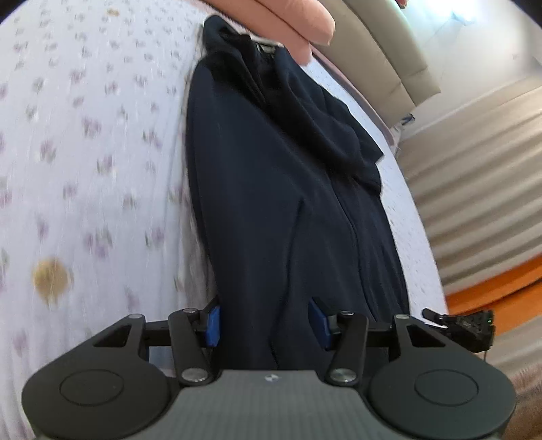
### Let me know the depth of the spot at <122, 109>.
~5.9 inches

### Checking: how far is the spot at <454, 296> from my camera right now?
~53.2 inches

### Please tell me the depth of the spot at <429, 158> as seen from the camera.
~70.6 inches

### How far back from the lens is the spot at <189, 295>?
~5.8 inches

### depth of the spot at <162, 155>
~6.6 inches

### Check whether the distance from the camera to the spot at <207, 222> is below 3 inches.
no

